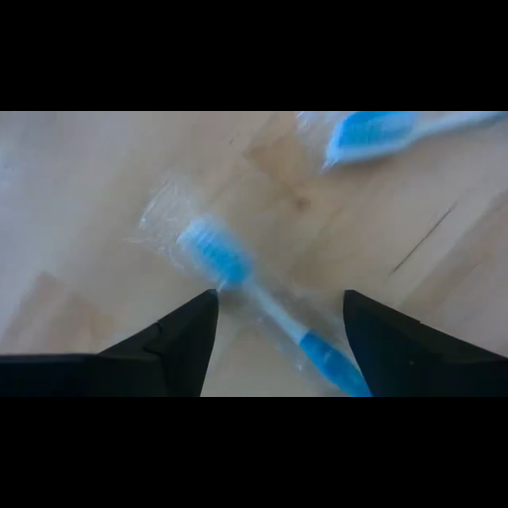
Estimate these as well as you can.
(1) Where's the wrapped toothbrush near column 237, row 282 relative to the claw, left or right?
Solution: left
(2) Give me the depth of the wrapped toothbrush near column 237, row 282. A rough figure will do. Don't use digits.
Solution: four inches
